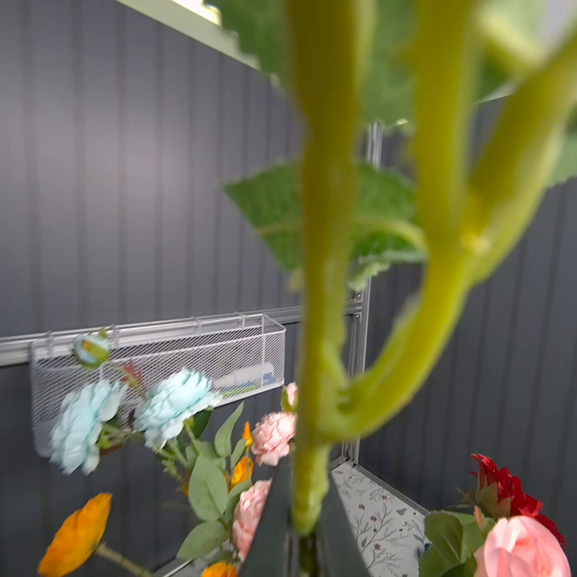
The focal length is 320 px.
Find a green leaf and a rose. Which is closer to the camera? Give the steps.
Green leaf: pixel (206, 483), depth ≈ 29.8 cm
Rose: pixel (520, 551), depth ≈ 20.0 cm
Comparison: 20.0 < 29.8
Closer: rose
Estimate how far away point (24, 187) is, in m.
0.434
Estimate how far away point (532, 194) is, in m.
0.063
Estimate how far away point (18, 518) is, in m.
0.486
